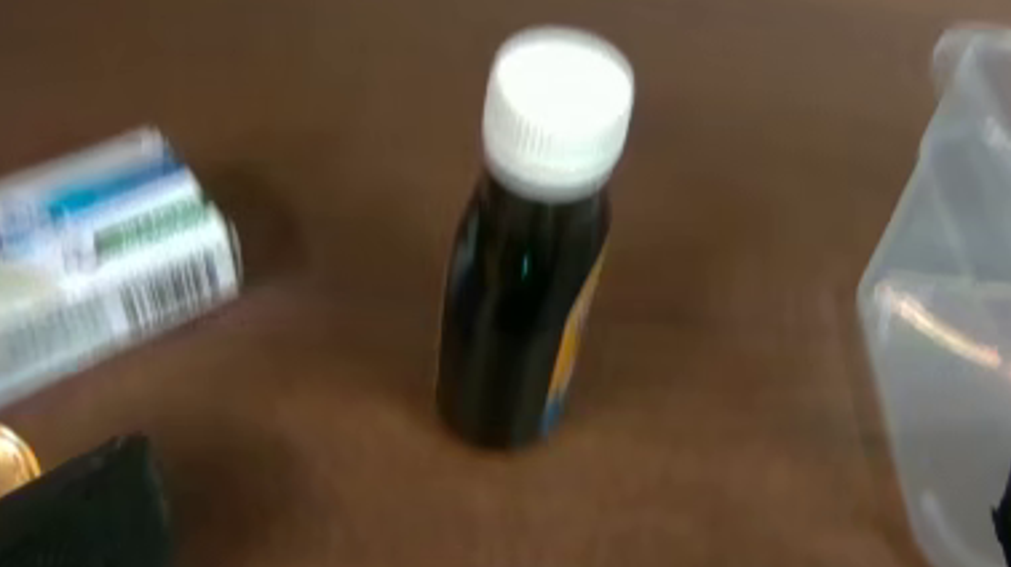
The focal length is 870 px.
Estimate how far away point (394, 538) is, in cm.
21.2
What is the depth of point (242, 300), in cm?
25.6
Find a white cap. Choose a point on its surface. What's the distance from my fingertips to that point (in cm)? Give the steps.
Where the fingertips would meet: pixel (584, 478), depth ≈ 9.5 cm
White cap: pixel (557, 100), depth ≈ 17.5 cm
Ahead = object depth - fingertip depth = 17.5 - 9.5 = 8.0 cm
Right of the fingertips ≈ -0.6 cm
Down from the fingertips ≈ -4.8 cm
Total distance = √(ahead² + right² + down²) = √(8.0² + (-0.6)² + (-4.8)²) = 9.3 cm
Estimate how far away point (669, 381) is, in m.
0.262
